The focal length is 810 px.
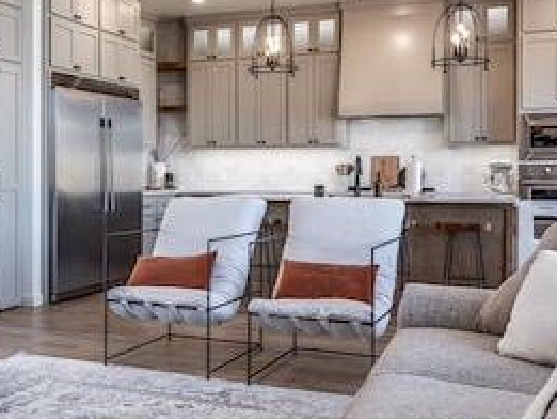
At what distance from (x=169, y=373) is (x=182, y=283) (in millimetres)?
466

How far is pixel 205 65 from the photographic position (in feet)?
28.4

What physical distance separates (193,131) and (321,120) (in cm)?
139

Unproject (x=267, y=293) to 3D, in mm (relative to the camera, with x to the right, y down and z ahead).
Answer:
(-90, 610, 5901)

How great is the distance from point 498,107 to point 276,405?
5.02 meters

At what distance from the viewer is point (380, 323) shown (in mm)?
3846

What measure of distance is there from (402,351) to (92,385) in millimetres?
1702

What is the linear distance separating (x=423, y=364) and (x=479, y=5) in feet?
19.7

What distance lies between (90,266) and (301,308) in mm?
3298

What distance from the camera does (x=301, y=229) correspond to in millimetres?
4380

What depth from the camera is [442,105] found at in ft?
26.0

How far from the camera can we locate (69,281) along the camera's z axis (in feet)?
20.9

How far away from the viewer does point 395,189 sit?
8.06m

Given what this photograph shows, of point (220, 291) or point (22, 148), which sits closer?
point (220, 291)

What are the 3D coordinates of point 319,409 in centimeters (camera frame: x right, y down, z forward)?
(16, 86, 354)

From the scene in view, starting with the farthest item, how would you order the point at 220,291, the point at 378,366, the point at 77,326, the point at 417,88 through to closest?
1. the point at 417,88
2. the point at 77,326
3. the point at 220,291
4. the point at 378,366

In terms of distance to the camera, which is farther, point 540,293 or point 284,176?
point 284,176

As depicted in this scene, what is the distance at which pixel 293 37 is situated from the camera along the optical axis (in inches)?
331

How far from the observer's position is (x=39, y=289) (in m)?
6.14

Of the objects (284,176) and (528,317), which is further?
(284,176)

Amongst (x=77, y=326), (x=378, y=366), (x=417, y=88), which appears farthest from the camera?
(x=417, y=88)

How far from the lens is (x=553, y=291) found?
8.82ft

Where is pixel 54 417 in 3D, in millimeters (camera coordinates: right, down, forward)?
(-923, 860, 3242)
